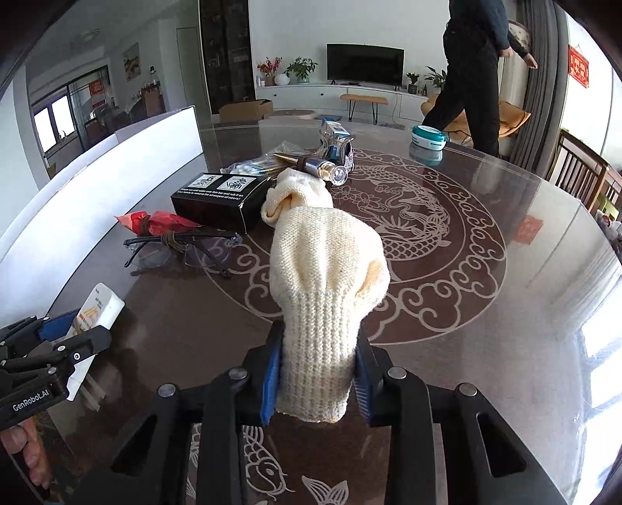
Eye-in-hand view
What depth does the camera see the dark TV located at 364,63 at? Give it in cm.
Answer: Depth: 197.2 cm.
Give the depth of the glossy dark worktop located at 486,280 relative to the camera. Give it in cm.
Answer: About 17.9 cm from the camera.
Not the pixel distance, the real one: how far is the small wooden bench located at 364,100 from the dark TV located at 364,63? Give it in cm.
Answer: I'd say 63.0 cm.
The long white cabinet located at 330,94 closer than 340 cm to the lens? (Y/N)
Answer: Y
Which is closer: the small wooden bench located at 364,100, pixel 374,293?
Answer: Pixel 374,293 is closer.
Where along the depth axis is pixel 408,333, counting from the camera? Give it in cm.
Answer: Close to 15.2 cm.
